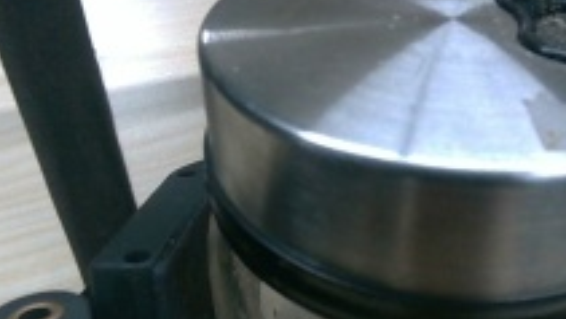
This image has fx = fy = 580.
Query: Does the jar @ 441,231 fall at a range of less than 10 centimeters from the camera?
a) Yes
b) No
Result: a) Yes
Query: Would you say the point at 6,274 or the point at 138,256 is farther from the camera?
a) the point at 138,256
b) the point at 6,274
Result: b) the point at 6,274
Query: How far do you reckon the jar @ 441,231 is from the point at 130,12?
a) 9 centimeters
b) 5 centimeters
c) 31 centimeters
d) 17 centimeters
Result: c) 31 centimeters
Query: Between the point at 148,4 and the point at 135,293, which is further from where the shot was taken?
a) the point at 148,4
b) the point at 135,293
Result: a) the point at 148,4
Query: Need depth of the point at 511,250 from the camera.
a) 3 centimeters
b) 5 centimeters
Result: b) 5 centimeters
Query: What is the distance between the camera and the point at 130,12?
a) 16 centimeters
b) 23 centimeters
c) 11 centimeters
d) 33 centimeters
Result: d) 33 centimeters
